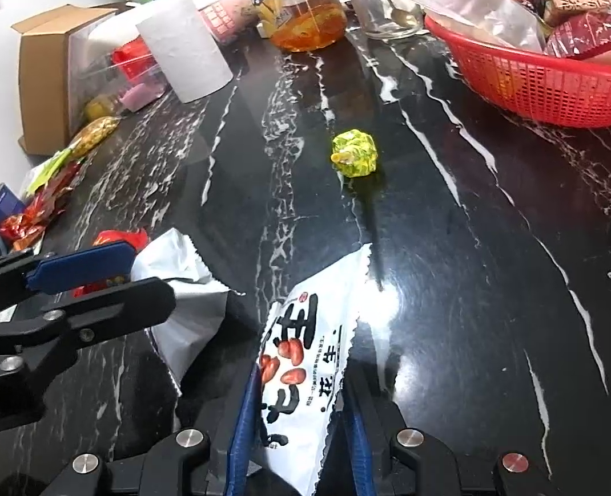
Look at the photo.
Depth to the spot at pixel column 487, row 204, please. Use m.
approx. 0.153 m
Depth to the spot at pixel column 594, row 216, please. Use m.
approx. 0.127 m
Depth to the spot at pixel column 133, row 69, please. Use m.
approx. 0.452 m
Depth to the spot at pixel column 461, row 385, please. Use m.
approx. 0.108 m
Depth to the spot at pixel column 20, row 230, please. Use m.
approx. 0.330 m
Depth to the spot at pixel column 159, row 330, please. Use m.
approx. 0.134 m
